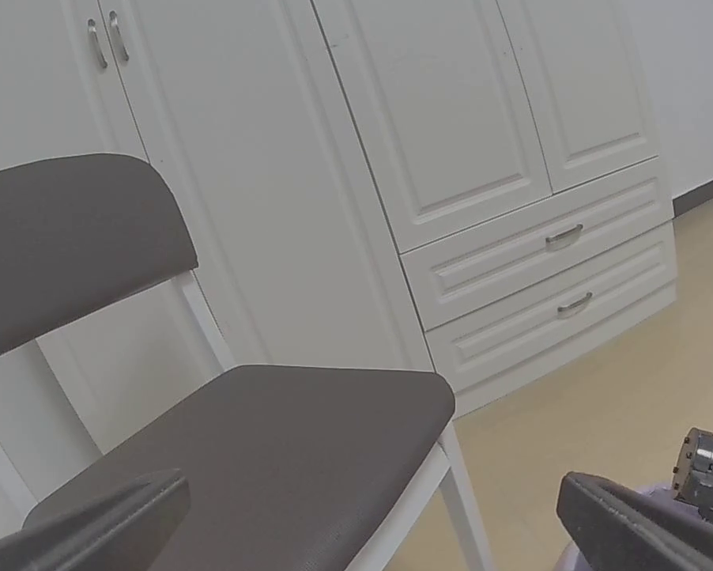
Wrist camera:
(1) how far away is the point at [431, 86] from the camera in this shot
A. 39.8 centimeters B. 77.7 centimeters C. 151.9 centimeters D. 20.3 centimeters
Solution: B.
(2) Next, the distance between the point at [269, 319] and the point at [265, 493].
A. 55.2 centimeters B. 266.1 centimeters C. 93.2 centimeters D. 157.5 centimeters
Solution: A.
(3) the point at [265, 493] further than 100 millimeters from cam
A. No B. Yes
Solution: B.
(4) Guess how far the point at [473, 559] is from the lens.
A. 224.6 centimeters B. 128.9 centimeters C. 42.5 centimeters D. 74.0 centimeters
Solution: C.
